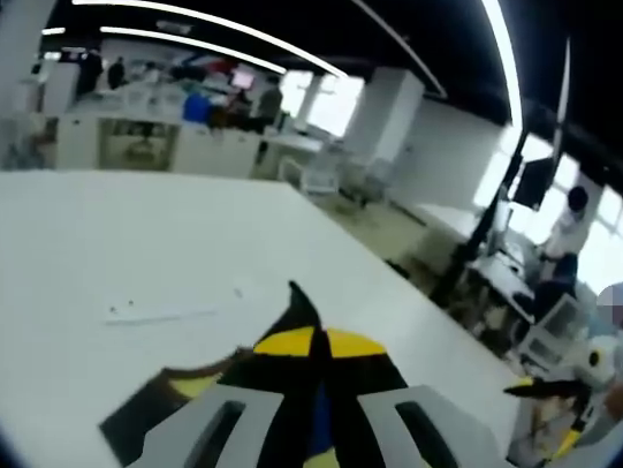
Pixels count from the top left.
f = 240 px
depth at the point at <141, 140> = 302 centimeters
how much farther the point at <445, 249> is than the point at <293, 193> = 151 centimeters
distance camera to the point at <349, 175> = 349 centimeters
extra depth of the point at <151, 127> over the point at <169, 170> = 124 centimeters
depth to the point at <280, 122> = 329 centimeters
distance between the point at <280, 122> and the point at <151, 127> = 233 centimeters
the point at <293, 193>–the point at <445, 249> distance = 225 centimeters
